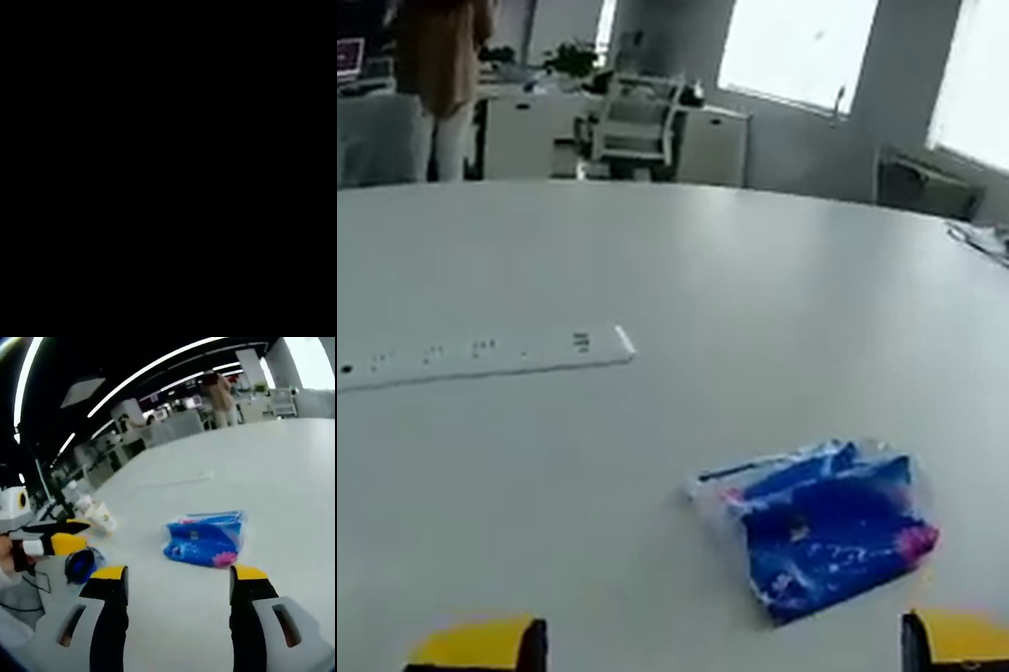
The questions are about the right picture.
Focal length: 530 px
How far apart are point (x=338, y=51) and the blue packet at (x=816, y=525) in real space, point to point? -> Around 342.7 cm, point to point.
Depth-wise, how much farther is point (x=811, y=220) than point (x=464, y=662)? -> Estimated 86.7 cm.
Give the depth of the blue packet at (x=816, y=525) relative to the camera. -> Roughly 27.9 cm from the viewpoint.
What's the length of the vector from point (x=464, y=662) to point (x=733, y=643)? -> Close to 17.7 cm.
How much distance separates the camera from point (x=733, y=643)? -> That's 21.8 cm.
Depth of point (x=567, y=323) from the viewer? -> Point (x=567, y=323) sits about 46.2 cm away.
